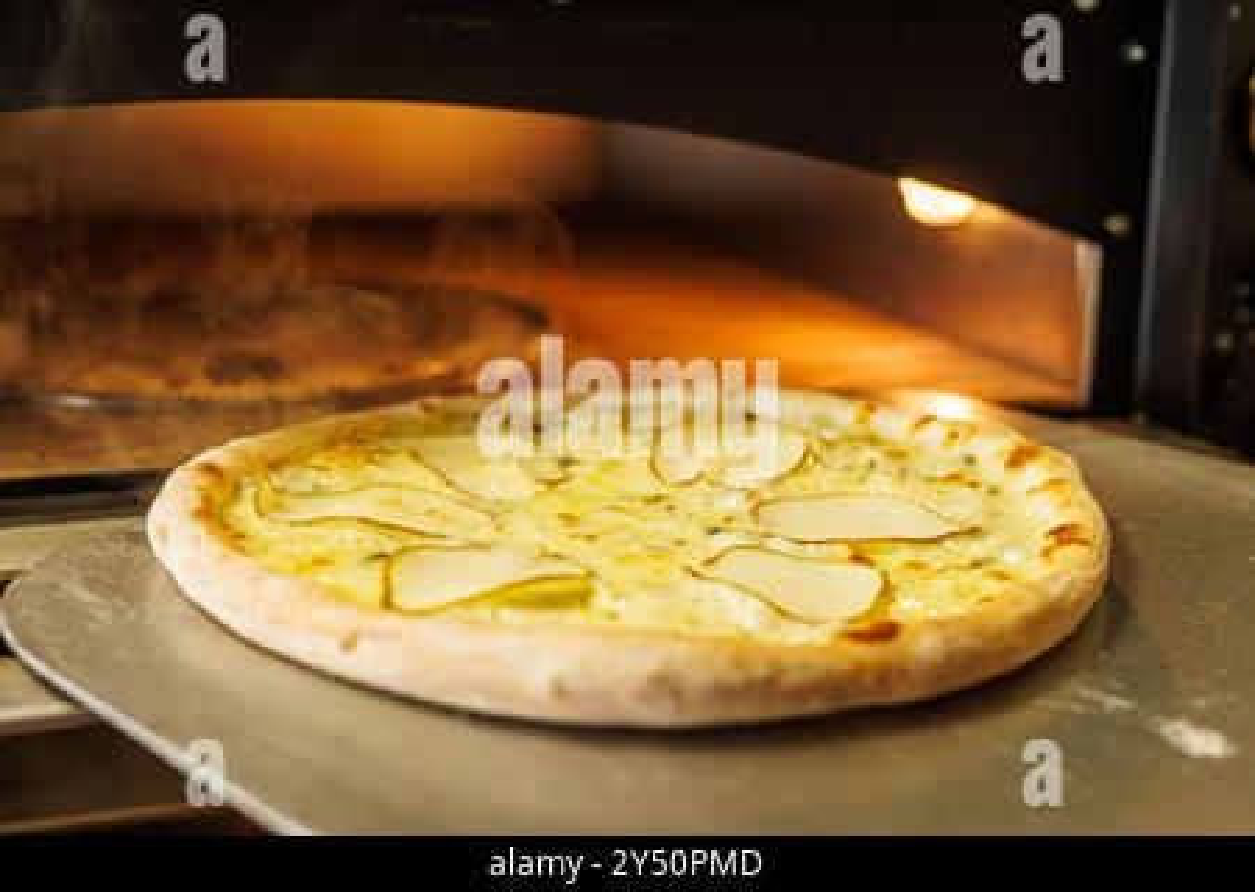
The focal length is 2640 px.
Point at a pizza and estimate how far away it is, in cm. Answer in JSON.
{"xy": [642, 558], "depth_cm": 89.6}
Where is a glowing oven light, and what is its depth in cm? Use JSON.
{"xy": [935, 204], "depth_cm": 122.1}
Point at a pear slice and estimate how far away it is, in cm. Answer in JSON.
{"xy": [377, 508], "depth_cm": 93.0}
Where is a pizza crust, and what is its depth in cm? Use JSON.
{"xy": [642, 659], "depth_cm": 78.7}
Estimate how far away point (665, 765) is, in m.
0.774
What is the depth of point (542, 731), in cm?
79.0
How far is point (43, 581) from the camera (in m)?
0.880
